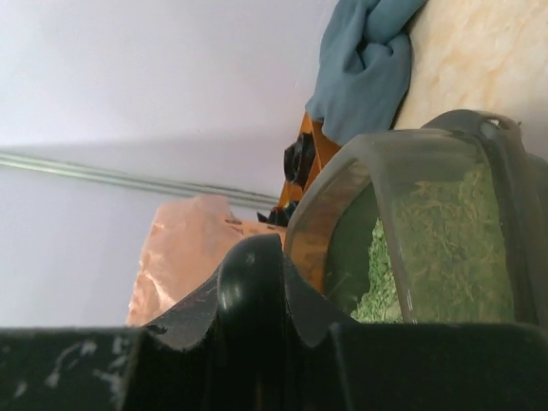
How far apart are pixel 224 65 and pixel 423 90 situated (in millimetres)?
367

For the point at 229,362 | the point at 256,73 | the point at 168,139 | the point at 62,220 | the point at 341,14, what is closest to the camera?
the point at 229,362

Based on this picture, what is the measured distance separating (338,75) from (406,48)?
0.078m

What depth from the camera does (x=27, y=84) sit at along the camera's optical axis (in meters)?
0.719

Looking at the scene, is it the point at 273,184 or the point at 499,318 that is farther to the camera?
the point at 273,184

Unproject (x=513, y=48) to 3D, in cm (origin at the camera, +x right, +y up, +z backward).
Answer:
(16.8, 11.0, -26.0)

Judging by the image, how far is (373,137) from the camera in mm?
192

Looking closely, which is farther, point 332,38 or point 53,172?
point 53,172

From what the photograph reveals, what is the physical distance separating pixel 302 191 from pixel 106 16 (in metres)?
0.410

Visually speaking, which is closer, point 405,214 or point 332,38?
point 405,214

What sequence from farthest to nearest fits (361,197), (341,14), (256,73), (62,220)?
(62,220)
(256,73)
(341,14)
(361,197)

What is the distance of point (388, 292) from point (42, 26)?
0.654 metres

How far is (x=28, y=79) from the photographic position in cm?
70.2

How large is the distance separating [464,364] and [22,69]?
0.851 m

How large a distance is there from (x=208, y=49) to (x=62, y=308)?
0.686m

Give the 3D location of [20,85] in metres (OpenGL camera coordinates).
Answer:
(-0.500, 0.236, -0.720)

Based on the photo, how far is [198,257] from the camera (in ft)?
1.126

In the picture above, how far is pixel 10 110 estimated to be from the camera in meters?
0.795

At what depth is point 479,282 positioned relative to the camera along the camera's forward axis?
0.148m

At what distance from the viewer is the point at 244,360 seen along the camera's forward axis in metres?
0.083

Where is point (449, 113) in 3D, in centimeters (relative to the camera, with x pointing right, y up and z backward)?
(9.9, 5.2, -20.8)

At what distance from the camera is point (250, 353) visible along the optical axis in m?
0.083

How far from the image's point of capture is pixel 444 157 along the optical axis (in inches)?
6.95
